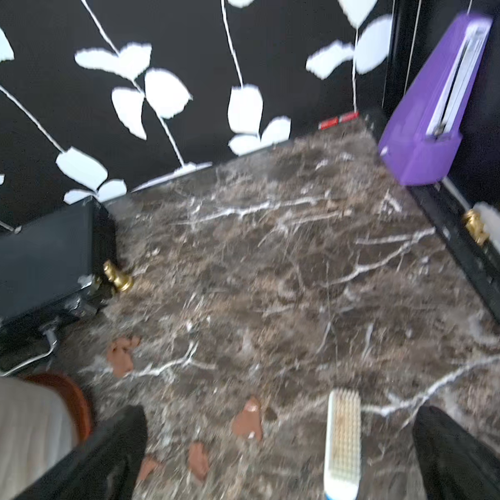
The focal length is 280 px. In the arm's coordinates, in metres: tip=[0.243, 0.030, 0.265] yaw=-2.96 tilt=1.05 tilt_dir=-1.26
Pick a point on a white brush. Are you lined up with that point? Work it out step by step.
White brush: pixel (342, 467)
Spot straight below the gripper: (328, 442)
Offset right in the picture ≈ 0.014 m
Offset up in the picture ≈ -0.020 m
Picture right, in the arm's axes = (cos(yaw), sin(yaw)) = (cos(-2.96), sin(-2.96)) = (-0.984, -0.181)
Picture up, in the arm's axes = (-sin(yaw), cos(yaw)) = (0.181, -0.984)
Move = offset right × picture right + offset up × picture up = 0.014 × (-0.984, -0.181) + (-0.020) × (0.181, -0.984) = (-0.017, 0.017) m
New position = tip + move = (0.243, 0.030) + (-0.017, 0.017) = (0.226, 0.047) m
Distance to move = √((-0.017)² + 0.017²) = 0.024 m
Lined up (within 0.02 m)? 0.024 ≥ 0.02, so no
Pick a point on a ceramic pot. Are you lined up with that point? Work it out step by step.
Ceramic pot: pixel (1, 431)
Spot straight below the gripper: (328, 442)
Offset right in the picture ≈ -0.306 m
Offset up in the picture ≈ 0.004 m
Picture right, in the arm's axes = (cos(yaw), sin(yaw)) = (cos(-2.96), sin(-2.96)) = (-0.984, -0.181)
Picture up, in the arm's axes = (-sin(yaw), cos(yaw)) = (0.181, -0.984)
Move = offset right × picture right + offset up × picture up = -0.306 × (-0.984, -0.181) + 0.004 × (0.181, -0.984) = (0.302, 0.051) m
New position = tip + move = (0.243, 0.030) + (0.302, 0.051) = (0.545, 0.081) m
Distance to move = √(0.302² + 0.051²) = 0.306 m
Lined up (within 0.02 m)? 0.306 ≥ 0.02, so no
